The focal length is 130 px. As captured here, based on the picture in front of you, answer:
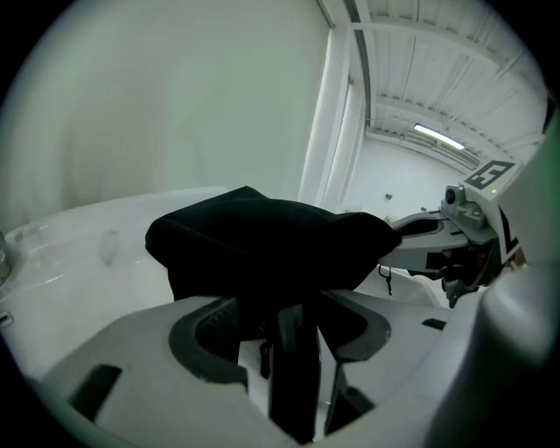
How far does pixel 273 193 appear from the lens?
81.8cm

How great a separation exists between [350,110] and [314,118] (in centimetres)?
123.9

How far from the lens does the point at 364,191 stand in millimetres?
3186

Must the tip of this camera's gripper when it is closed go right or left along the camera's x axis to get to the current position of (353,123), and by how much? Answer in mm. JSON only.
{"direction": "right", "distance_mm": 1053}

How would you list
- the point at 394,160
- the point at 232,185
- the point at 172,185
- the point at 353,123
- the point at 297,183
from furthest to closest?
the point at 394,160, the point at 353,123, the point at 297,183, the point at 232,185, the point at 172,185

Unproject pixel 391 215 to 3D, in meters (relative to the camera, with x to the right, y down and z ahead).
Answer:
(3.054, -0.201, 2.977)

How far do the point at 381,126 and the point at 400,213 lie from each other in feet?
8.076

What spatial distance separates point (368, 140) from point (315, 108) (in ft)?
10.593

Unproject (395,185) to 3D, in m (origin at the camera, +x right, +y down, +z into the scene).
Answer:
(3.070, -0.989, 2.792)

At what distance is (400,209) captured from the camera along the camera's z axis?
283.6cm

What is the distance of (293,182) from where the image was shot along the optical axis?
980mm

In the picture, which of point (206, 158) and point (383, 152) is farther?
point (383, 152)

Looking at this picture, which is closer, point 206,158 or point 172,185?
point 172,185

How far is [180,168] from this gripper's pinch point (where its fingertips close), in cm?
44.3

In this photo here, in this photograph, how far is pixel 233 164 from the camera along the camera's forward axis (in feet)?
1.637

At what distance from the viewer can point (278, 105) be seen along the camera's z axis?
1.818 ft

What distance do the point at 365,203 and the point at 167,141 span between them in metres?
3.994

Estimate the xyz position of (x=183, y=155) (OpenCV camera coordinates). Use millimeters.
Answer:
(-293, -207, 325)

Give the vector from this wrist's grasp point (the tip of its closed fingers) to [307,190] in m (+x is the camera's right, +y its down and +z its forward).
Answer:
(0.222, -0.323, 0.946)

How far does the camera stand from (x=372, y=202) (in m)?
3.148

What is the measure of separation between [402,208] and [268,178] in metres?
3.968

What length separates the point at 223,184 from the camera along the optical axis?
1.635 ft

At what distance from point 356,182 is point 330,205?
2.007 metres

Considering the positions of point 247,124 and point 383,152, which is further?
point 383,152

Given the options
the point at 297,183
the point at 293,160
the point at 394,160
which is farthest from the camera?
the point at 394,160

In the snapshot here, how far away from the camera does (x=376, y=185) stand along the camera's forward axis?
3.013 metres
